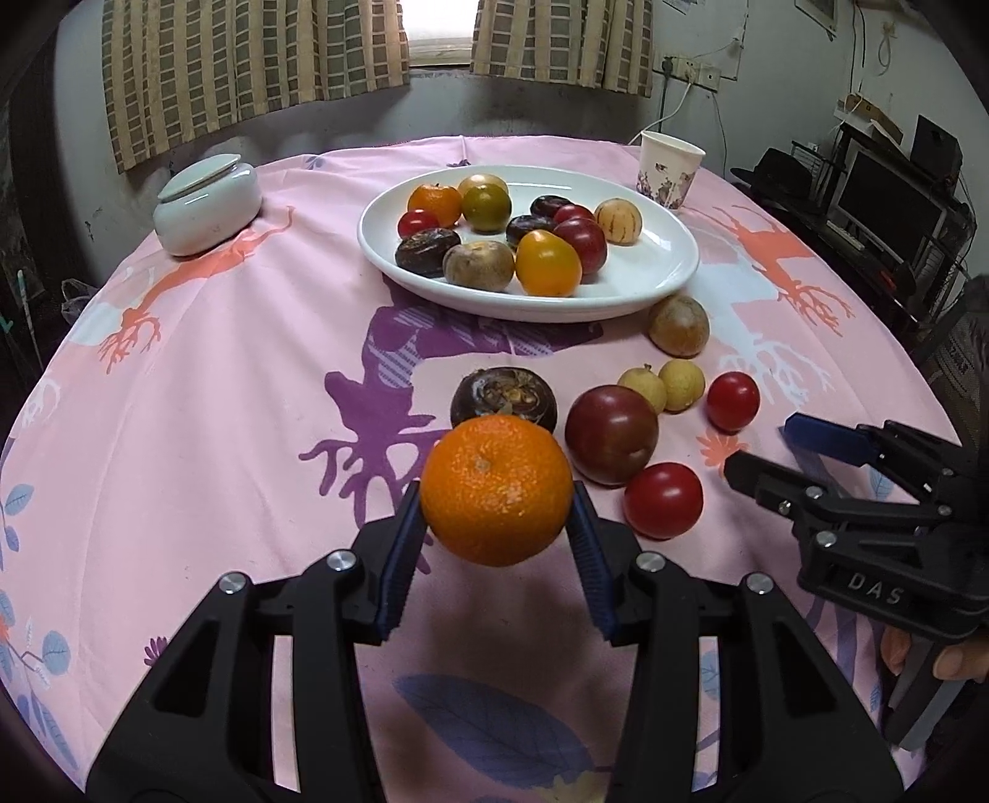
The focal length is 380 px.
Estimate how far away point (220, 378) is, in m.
0.184
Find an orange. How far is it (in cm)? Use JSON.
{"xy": [496, 491], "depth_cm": 9.5}
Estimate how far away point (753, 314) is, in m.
0.238
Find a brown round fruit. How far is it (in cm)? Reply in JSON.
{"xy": [678, 322], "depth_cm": 19.8}
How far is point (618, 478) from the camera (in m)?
0.142
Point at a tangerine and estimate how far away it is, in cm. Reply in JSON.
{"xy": [437, 199], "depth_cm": 26.6}
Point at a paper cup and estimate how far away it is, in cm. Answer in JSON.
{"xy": [667, 160], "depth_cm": 29.7}
